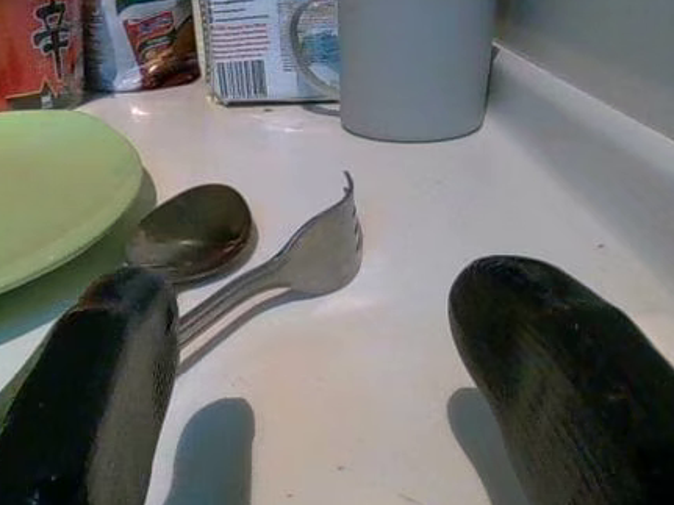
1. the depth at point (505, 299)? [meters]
0.092 meters
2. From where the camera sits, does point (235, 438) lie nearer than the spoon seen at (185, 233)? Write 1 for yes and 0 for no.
1
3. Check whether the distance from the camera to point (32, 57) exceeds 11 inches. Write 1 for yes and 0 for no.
1
